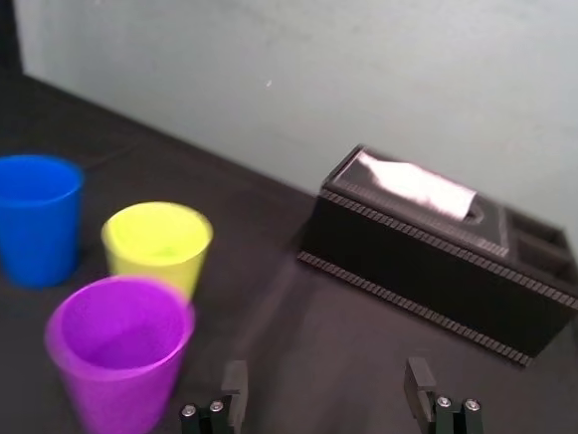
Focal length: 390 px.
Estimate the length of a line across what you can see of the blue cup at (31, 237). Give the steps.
Physical span ≈ 9.7 cm
Endpoints: (31, 155), (31, 287)
Span in pixels = 287 - 155 = 132 px
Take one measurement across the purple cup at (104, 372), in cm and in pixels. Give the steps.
Physical span ≈ 8.8 cm
Endpoints: (85, 428), (137, 277)
Span in pixels = √((137 - 85)² + (428 - 277)²) = 160 px
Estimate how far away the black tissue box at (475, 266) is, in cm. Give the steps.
Physical span ≈ 23.7 cm
Endpoints: (319, 192), (576, 314)
Span in pixels = √((576 - 319)² + (314 - 192)²) = 284 px
Depth = focal length · physical span / span in pixels = 390 · 23.7 / 284 = 32.5 cm
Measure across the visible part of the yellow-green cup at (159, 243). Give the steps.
Physical span ≈ 6.6 cm
Endpoints: (103, 224), (204, 258)
Span in pixels = √((204 - 103)² + (258 - 224)²) = 107 px
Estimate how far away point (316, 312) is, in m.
0.35
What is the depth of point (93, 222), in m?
0.37
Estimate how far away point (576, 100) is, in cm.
57.8
